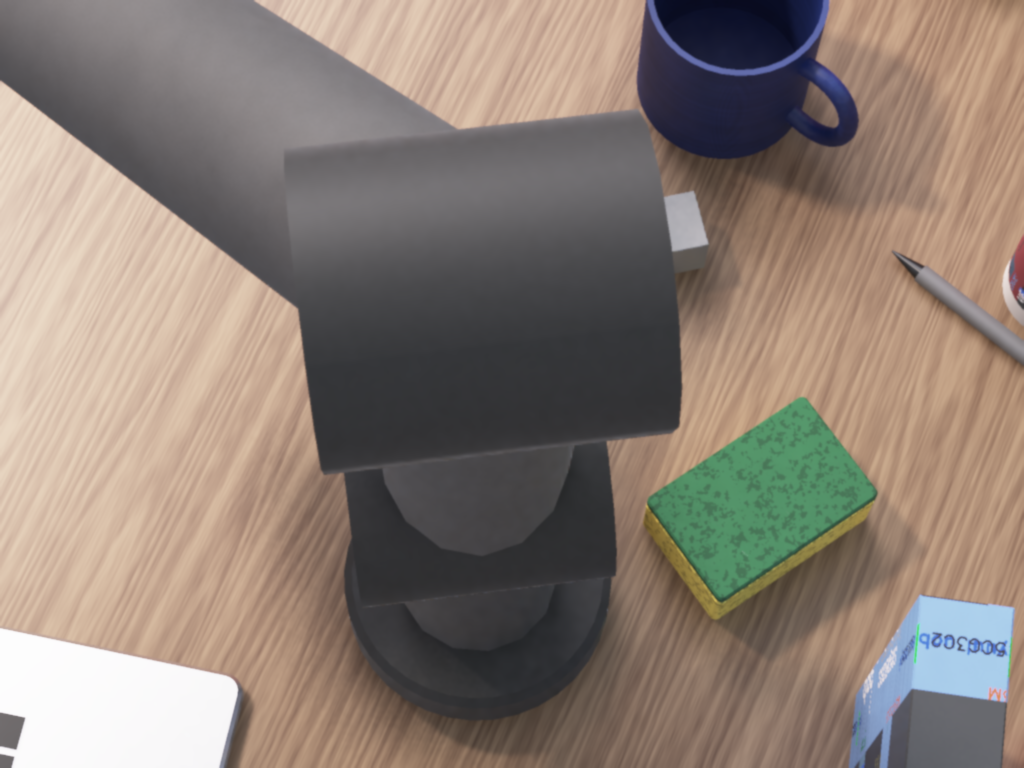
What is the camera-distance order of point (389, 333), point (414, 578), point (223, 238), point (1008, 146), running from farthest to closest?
point (1008, 146)
point (414, 578)
point (223, 238)
point (389, 333)

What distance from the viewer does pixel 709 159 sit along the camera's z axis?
125.6cm

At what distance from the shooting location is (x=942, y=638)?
97.7 centimetres

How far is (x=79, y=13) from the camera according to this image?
2.660 feet

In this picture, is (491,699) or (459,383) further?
(491,699)

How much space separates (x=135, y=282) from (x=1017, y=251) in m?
0.442

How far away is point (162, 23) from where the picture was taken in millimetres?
789

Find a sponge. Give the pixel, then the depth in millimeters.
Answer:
(758,507), 1151 millimeters

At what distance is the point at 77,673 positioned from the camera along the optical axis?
115.1cm

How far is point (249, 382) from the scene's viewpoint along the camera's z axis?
1213 millimetres

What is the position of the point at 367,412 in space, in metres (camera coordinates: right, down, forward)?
(-0.040, 0.008, 0.678)

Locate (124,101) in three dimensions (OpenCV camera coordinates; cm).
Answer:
(-12.5, -9.1, 78.6)

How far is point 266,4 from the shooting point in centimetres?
128.5

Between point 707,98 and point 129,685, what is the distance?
399 millimetres

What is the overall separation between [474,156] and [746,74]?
50.4 centimetres

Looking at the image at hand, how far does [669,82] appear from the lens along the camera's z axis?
3.951ft

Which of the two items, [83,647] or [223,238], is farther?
[83,647]

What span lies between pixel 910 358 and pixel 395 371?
0.595 metres
